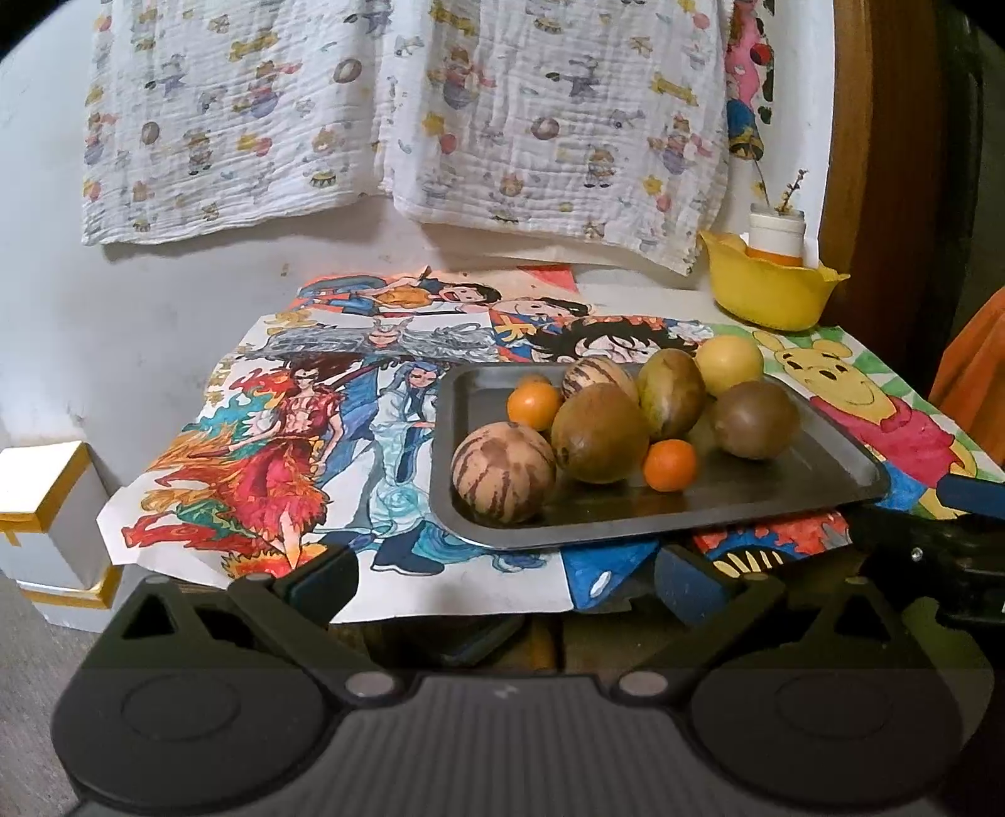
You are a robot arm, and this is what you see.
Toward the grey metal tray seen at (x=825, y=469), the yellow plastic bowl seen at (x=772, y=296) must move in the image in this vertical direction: down.
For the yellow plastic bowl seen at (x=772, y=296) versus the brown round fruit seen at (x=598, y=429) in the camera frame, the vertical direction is up.
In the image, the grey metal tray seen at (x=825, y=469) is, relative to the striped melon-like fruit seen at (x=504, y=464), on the right.
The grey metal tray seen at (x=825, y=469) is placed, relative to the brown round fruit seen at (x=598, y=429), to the right in this shot.
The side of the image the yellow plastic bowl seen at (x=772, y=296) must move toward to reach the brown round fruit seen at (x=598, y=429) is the left.
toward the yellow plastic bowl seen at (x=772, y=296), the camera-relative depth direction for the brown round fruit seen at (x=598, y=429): farther
